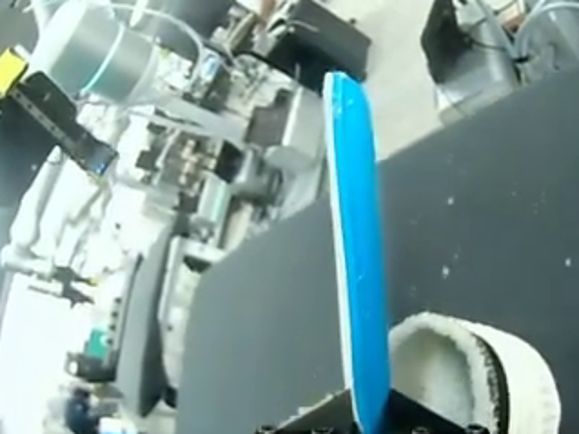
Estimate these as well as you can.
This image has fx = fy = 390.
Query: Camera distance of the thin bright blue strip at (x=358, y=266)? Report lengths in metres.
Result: 0.09 m.
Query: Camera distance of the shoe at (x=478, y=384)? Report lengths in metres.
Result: 0.10 m.
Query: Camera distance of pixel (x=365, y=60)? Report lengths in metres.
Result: 2.11 m.
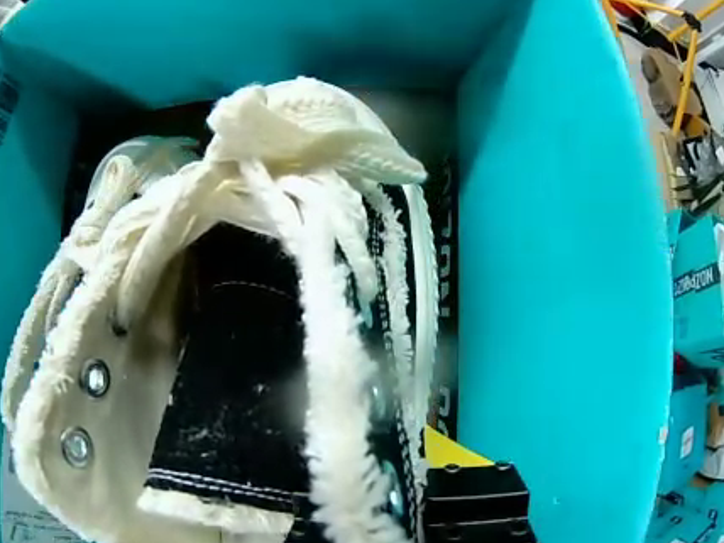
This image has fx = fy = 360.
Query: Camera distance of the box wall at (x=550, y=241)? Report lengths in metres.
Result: 0.11 m.
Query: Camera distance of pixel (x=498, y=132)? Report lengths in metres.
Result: 0.15 m.
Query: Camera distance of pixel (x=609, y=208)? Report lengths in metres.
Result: 0.08 m.
